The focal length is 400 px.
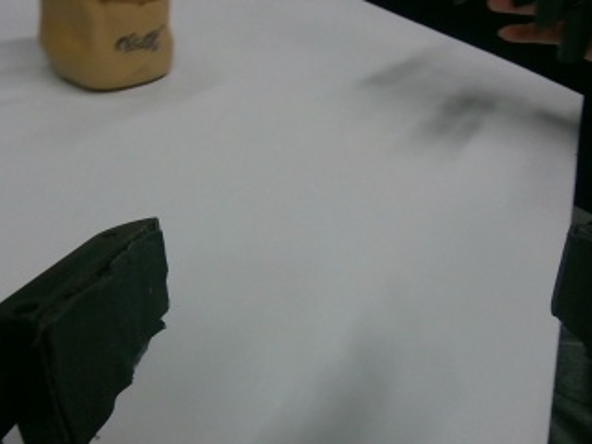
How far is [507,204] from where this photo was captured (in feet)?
0.93

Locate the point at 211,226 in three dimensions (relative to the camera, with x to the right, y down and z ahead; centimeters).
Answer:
(-4.3, 0.2, 21.2)

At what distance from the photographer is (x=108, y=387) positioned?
0.07 m

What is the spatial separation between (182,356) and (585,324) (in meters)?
0.14

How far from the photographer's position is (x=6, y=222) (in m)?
0.19

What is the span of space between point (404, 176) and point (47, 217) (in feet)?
0.70

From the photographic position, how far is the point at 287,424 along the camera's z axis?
148 millimetres

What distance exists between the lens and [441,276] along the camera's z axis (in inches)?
8.55

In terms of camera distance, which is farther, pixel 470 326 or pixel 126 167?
pixel 126 167

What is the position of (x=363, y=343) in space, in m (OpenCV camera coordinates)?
(0.030, 0.054, 0.178)

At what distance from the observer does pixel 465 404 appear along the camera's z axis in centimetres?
16.6

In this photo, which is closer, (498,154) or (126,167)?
(126,167)

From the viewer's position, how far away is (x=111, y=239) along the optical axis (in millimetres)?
80

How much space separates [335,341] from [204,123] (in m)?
0.18

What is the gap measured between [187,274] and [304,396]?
0.07 m

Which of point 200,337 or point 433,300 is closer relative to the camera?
point 200,337

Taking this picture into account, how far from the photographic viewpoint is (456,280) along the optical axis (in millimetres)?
217

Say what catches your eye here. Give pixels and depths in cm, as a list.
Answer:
- cup (104, 41): 25.8 cm
